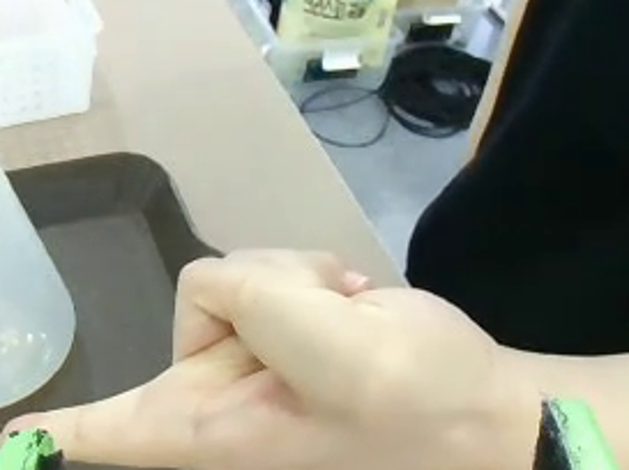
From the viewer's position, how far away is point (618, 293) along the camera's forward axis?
387 millimetres

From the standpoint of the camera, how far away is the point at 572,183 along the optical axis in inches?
15.63

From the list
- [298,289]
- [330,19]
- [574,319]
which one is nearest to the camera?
[298,289]

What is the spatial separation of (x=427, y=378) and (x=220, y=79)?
1.428 ft

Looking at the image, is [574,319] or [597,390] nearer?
[597,390]

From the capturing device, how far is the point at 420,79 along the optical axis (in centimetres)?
213.0

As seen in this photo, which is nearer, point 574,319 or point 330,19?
point 574,319

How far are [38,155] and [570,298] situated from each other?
35.4 centimetres

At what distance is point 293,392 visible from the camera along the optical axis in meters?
0.258

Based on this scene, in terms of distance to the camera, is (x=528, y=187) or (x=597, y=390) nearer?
(x=597, y=390)

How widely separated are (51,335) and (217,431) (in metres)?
0.184

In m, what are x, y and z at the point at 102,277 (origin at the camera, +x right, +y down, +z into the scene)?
(-0.123, 0.025, 0.475)

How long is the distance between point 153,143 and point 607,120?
31.9 centimetres

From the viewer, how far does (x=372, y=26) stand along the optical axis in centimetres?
199.9

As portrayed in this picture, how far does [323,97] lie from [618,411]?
1.869 meters

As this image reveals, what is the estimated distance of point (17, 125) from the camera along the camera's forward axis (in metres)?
0.564

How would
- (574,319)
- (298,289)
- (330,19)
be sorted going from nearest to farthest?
(298,289)
(574,319)
(330,19)

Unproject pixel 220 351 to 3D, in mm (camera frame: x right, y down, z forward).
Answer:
(-32, 39, 280)

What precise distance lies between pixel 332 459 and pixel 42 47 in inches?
14.84

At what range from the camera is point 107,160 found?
1.658 ft

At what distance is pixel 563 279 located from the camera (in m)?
0.415

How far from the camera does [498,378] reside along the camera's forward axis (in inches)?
10.10

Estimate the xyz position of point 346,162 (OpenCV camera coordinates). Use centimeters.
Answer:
(7.4, -16.6, 191.3)
